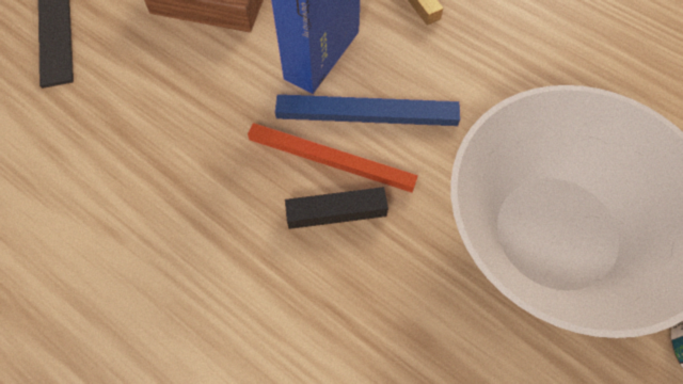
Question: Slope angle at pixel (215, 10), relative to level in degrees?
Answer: approx. 90 deg

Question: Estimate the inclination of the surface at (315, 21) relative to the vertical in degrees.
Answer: approx. 0 deg

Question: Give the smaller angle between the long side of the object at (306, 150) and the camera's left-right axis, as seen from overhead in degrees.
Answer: approx. 20 deg

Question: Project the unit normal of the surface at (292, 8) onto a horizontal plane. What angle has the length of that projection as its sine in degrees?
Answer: approx. 90 deg

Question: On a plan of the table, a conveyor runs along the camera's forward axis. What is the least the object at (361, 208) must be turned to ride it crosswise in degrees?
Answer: approx. 8 deg

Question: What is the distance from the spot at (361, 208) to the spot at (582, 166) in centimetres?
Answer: approx. 14.6 centimeters

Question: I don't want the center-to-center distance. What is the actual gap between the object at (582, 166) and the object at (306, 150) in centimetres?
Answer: approx. 4.1 centimeters

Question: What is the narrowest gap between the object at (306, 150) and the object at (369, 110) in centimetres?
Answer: approx. 1.3 centimeters

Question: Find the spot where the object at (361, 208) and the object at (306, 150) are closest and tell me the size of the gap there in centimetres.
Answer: approx. 0.8 centimeters

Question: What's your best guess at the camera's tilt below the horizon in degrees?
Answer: approx. 65 deg

